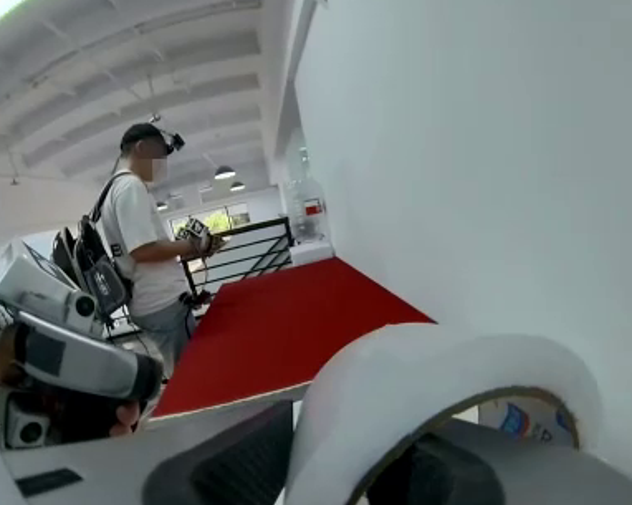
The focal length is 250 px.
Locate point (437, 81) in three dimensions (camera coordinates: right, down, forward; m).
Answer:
(0.288, -0.419, 0.518)

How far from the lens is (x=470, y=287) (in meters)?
0.541

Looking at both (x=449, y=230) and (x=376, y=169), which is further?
(x=376, y=169)

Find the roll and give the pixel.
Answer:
(426, 411)

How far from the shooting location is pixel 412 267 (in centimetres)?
81.2

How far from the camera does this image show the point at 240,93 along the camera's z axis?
13.933ft

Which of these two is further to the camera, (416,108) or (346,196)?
(346,196)

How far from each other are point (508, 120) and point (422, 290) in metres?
0.549

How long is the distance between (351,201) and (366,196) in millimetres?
227

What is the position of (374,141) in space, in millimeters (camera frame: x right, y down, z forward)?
(223, -431, 927)

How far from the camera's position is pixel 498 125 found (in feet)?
1.265

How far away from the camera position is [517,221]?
0.387m

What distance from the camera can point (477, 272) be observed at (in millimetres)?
511

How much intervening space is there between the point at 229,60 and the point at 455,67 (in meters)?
4.214

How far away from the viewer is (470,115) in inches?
17.62

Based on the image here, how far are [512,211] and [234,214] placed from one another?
5.211 m

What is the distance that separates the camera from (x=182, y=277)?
1.150m

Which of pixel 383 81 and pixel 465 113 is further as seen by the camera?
pixel 383 81
